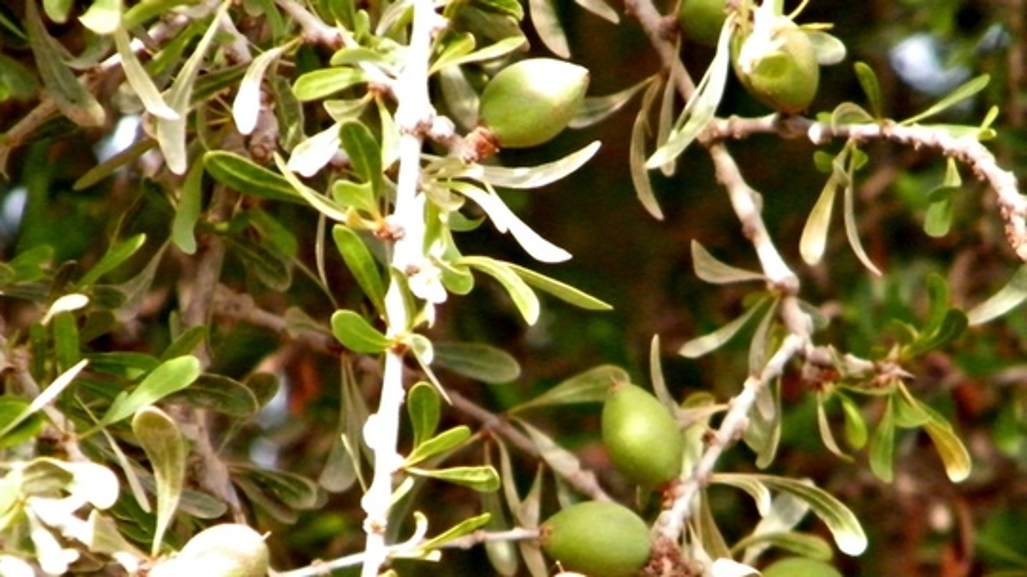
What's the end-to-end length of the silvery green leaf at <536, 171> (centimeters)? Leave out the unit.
2.8

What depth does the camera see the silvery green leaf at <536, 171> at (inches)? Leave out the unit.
21.9

